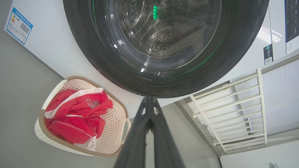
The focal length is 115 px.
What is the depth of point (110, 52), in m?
0.34
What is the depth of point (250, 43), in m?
0.27
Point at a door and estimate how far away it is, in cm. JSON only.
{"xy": [112, 58], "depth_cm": 35.4}
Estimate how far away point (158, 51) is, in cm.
39.0
